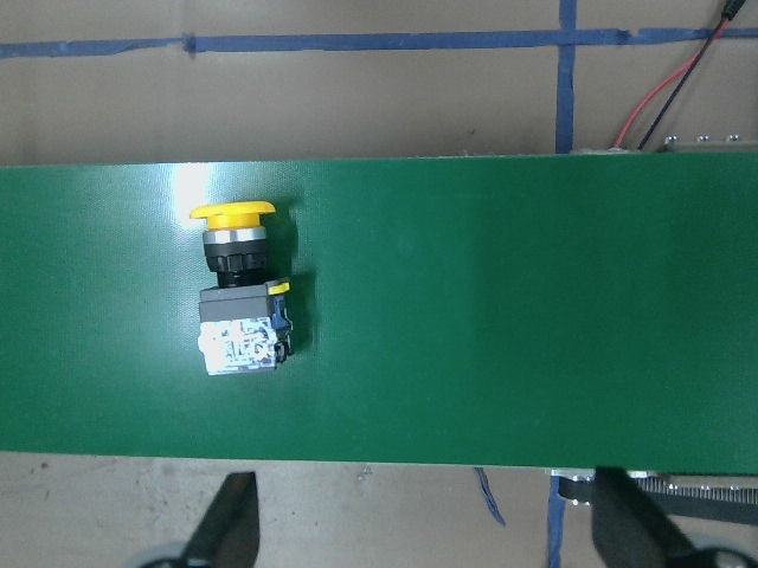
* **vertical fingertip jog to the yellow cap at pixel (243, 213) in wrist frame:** Up 7.9 centimetres
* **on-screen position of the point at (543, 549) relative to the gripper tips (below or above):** Below
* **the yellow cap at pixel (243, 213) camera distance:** 25.7 centimetres
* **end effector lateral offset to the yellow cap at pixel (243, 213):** Left 7.6 centimetres
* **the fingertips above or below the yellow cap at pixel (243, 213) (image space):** Below
